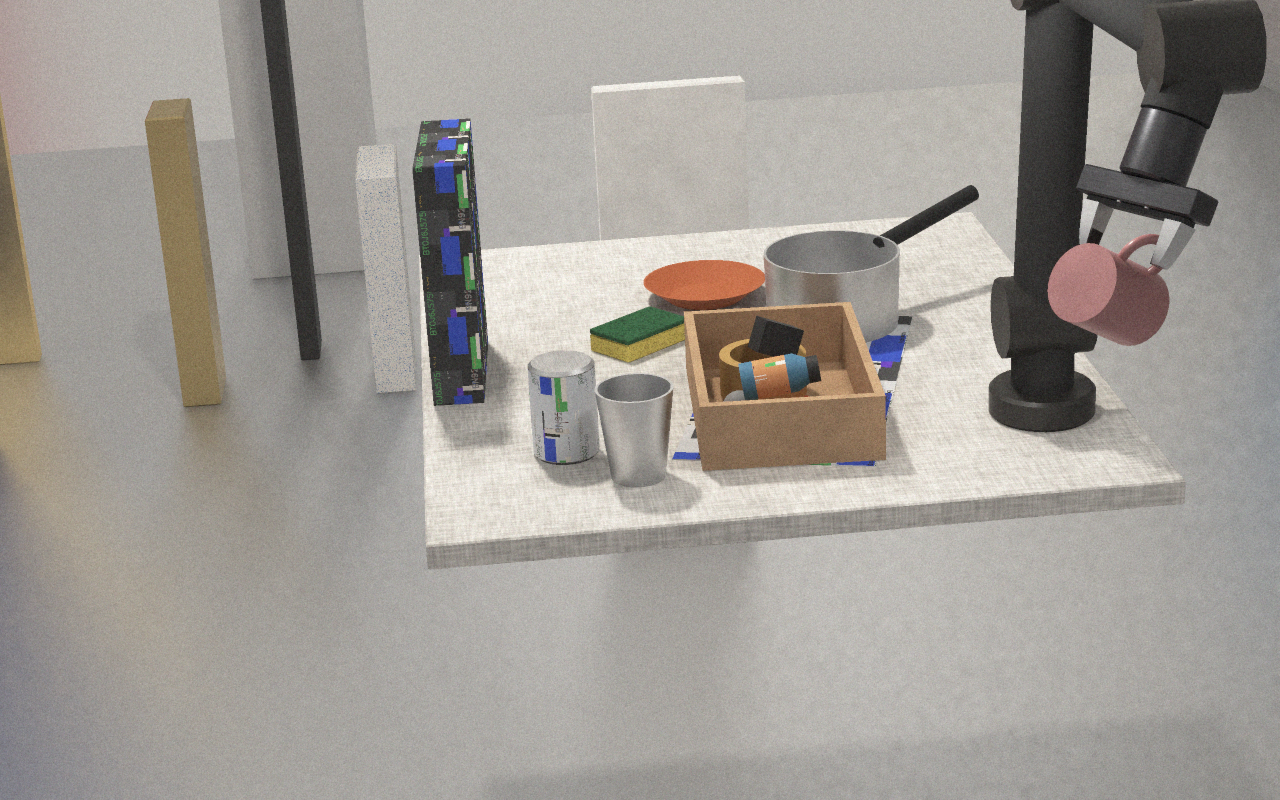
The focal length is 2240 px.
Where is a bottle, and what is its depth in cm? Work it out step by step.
Location: (778, 375)
Edge pixels: (741, 382), (818, 368)
Size in pixels = sqrt((818 - 741)^2 + (382 - 368)^2) = 78 px
Physical size ≈ 8.6 cm
Depth = focal length * physical size / size in pixels = 2240 * 8.6 / 78 = 247.0 cm
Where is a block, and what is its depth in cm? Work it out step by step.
Location: (774, 337)
Edge pixels: (752, 332), (799, 346)
Size in pixels = sqrt((799 - 752)^2 + (346 - 332)^2) = 49 px
Physical size ≈ 5.6 cm
Depth = focal length * physical size / size in pixels = 2240 * 5.6 / 49 = 256.0 cm
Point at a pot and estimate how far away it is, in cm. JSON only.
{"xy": [850, 255], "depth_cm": 288.2}
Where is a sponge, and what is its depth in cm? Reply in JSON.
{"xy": [638, 334], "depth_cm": 275.3}
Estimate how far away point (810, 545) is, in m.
4.126
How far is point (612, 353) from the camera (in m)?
2.760
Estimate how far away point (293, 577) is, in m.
4.108
